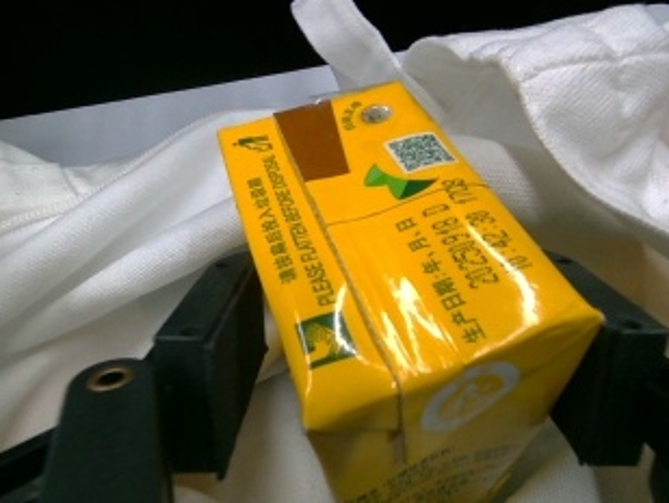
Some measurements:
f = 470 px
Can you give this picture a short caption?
Yellow carton between black gripper jaws
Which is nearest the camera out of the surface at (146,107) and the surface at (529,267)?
The surface at (529,267).
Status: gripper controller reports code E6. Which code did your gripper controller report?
The gripper controller reported code E6.
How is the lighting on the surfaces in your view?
Bright, with shiny glare spots
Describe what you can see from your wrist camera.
A yellow drink carton with Chinese text, a QR code and a brown patch on it sits between two black gripper jaws. Rumpled white fabric lies beneath and around it. The background at the top is black.
